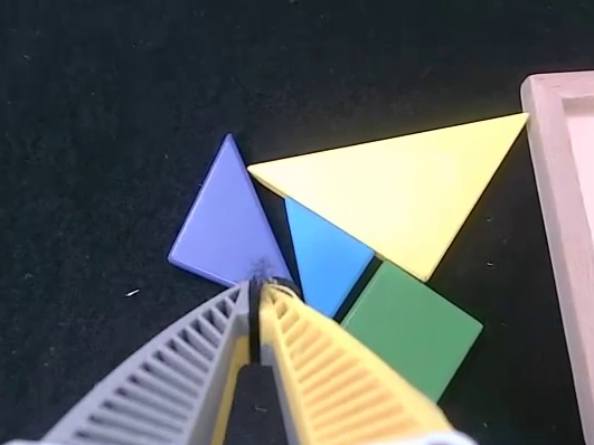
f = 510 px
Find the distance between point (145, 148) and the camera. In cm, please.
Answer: Point (145, 148) has a depth from the camera of 19 centimeters.
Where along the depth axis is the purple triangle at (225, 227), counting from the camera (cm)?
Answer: Relative to the camera, the purple triangle at (225, 227) sits at a depth of 16 centimeters.
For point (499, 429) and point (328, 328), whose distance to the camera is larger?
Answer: Measured from the camera, the farther of point (499, 429) and point (328, 328) is point (499, 429).
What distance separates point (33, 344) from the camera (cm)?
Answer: The camera sees point (33, 344) at a depth of 16 centimeters.
